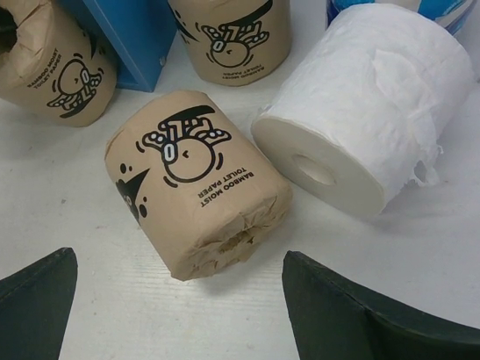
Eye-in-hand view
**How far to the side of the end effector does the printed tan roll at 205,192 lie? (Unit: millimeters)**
right by 16 mm

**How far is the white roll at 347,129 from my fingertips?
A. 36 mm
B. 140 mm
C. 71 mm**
B.

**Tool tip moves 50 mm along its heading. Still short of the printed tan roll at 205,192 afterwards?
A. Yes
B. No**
A.

